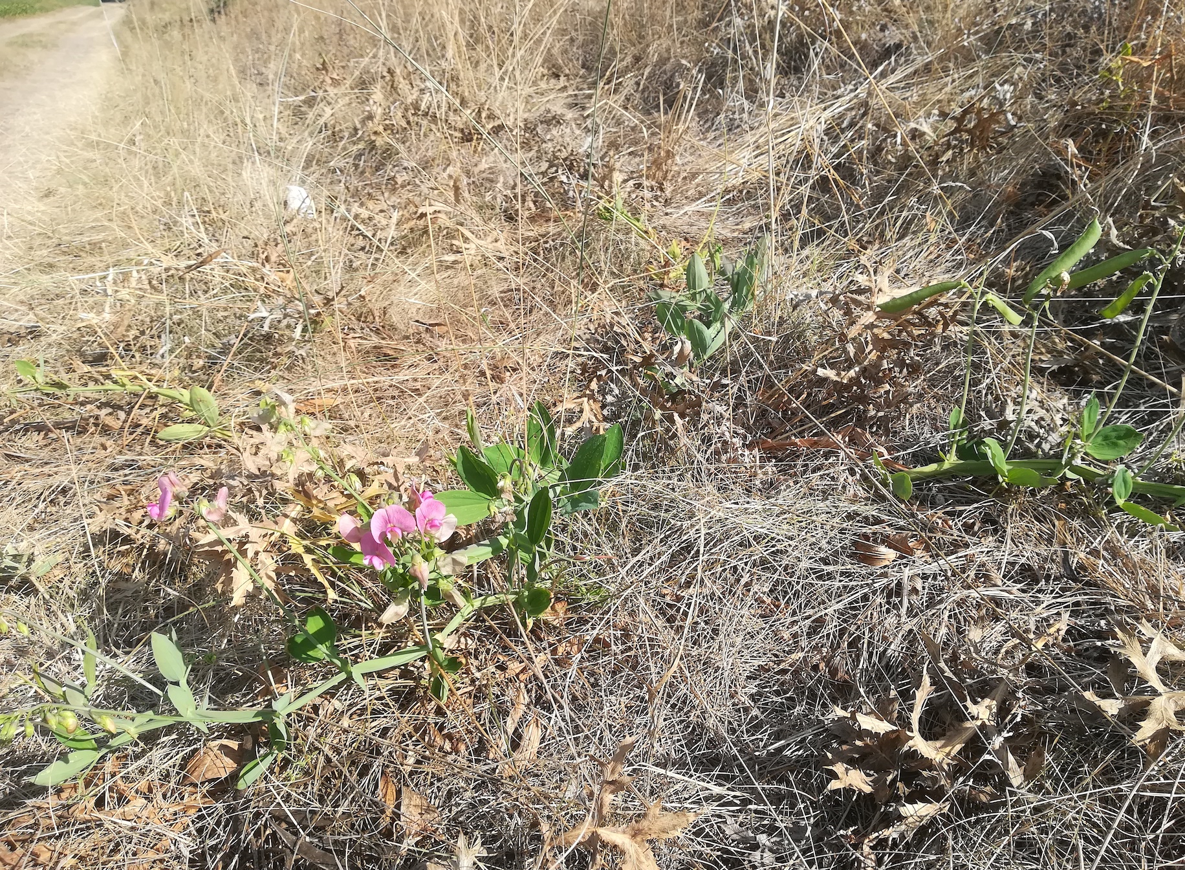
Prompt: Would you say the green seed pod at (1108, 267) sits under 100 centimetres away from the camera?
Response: Yes.

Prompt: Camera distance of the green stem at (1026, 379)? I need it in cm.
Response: It's 56.7 centimetres away.

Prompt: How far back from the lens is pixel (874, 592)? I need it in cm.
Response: Its depth is about 56.9 centimetres.

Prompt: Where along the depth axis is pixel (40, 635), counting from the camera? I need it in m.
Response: 0.611 metres, roughly.

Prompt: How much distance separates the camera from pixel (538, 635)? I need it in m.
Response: 0.581 metres, roughly.

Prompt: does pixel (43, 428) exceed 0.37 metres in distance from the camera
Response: Yes.

